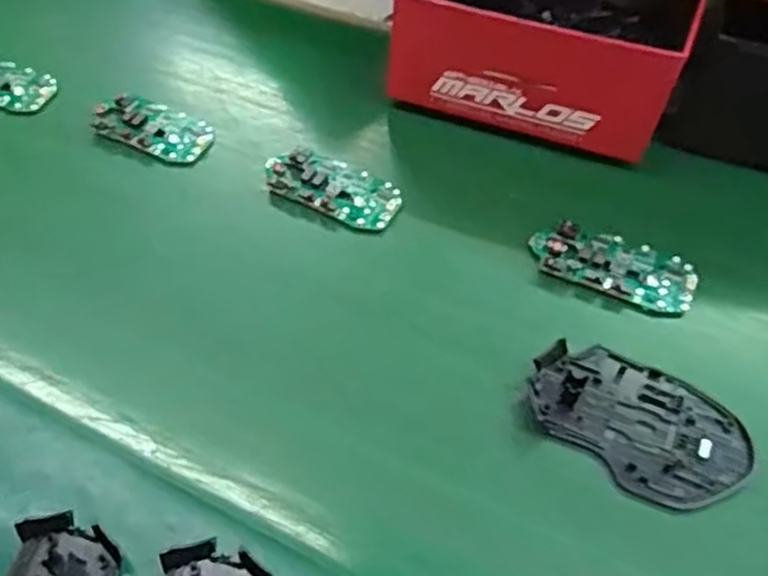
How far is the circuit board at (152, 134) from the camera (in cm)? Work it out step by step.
Edges: (96, 105), (208, 151)
Physical size ~ 9.1 cm
Size in the image = sqrt((208 - 96)**2 + (151 - 105)**2) = 121 px
Focal length ~ 760 px
Distance = focal length * physical size / size in the image = 760 * 9.1 / 121 = 57.2 cm
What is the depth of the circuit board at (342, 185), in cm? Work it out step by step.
Edges: (267, 160), (396, 215)
Physical size ~ 9.8 cm
Size in the image = sqrt((396 - 267)**2 + (215 - 160)**2) = 140 px
Distance = focal length * physical size / size in the image = 760 * 9.8 / 140 = 53.2 cm
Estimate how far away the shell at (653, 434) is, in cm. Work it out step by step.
Edges: (534, 359), (737, 488)
Physical size ~ 13.3 cm
Size in the image = sqrt((737 - 534)**2 + (488 - 359)**2) = 241 px
Distance = focal length * physical size / size in the image = 760 * 13.3 / 241 = 41.9 cm
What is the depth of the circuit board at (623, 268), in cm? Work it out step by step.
Edges: (528, 239), (694, 296)
Physical size ~ 11.1 cm
Size in the image = sqrt((694 - 528)**2 + (296 - 239)**2) = 176 px
Distance = focal length * physical size / size in the image = 760 * 11.1 / 176 = 47.9 cm
